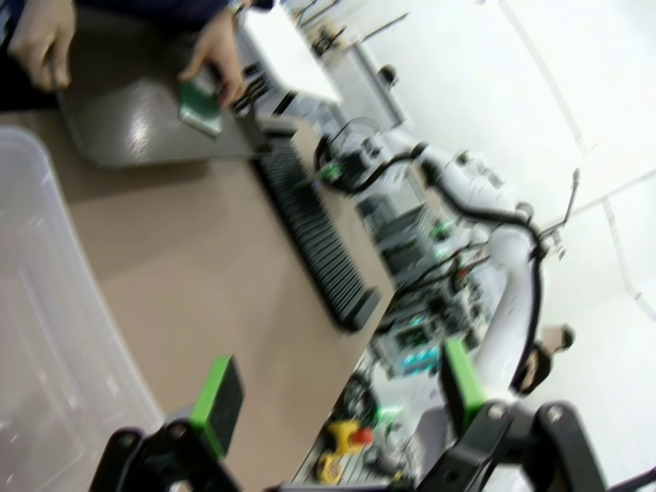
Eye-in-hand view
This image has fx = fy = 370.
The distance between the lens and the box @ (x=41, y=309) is 11 inches.
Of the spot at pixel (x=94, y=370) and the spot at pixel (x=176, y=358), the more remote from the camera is the spot at pixel (x=176, y=358).
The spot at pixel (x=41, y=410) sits 10 inches from the camera.
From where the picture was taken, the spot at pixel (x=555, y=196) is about 148 inches away.
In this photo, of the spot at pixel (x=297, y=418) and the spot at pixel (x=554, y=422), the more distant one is the spot at pixel (x=297, y=418).
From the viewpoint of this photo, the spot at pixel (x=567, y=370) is 136 inches away.
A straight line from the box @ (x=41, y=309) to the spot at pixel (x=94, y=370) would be 3 inches long.
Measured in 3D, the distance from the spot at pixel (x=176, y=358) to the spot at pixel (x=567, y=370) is 172 inches.
